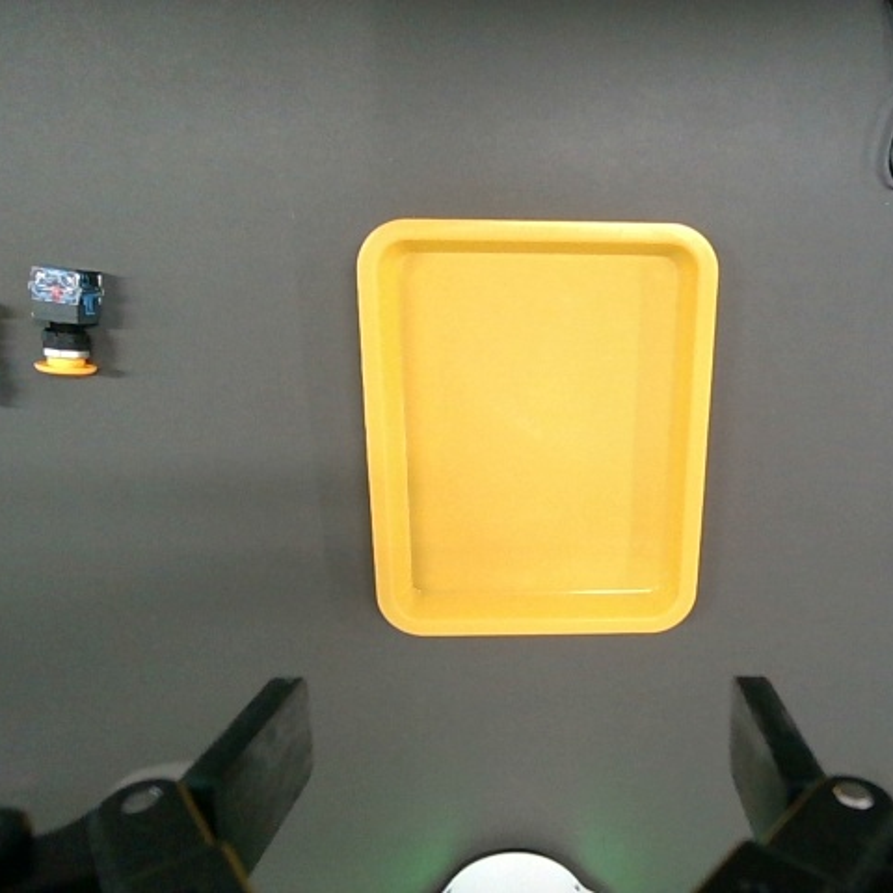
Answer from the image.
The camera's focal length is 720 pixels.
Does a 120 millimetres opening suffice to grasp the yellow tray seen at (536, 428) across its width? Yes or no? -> No
